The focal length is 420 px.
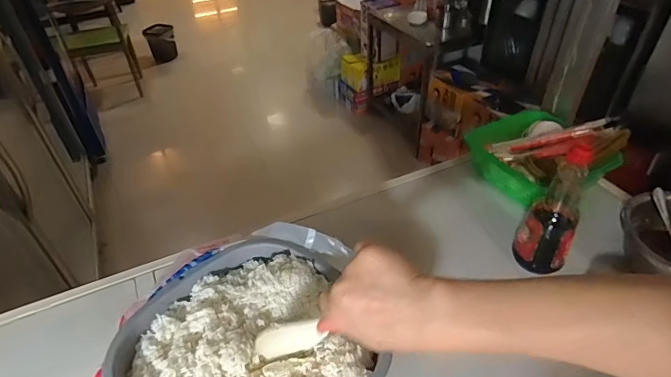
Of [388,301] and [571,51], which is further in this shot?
[571,51]

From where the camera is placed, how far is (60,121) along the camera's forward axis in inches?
79.19

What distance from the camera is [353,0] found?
266.3 cm

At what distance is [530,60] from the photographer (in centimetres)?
180.8

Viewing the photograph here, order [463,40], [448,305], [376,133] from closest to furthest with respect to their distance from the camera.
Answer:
[448,305], [463,40], [376,133]

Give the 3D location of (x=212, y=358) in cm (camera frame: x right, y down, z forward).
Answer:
(-12.3, 17.0, 42.0)

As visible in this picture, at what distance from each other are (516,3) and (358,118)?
1085 mm

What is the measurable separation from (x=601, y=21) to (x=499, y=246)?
1.374 feet

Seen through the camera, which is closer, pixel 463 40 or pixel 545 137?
pixel 545 137

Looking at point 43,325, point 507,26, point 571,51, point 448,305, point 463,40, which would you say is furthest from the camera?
point 463,40

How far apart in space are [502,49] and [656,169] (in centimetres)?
88.8

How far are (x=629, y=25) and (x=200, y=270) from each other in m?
1.61

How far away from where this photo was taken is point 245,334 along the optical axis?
0.44 metres

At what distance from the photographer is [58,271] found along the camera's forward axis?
121.4 cm

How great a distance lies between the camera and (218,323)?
0.45 metres

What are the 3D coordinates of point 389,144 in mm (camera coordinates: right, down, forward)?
(316, -256, 2458)

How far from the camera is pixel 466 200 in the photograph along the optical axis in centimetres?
74.2

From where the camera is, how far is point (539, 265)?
1.999 feet

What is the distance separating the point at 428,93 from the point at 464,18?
391 millimetres

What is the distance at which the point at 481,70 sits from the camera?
2067 millimetres

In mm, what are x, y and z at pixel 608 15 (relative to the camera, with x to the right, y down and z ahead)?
(456, -289, 703)

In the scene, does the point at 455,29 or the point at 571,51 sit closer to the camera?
the point at 571,51

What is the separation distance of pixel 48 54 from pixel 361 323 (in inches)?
84.82
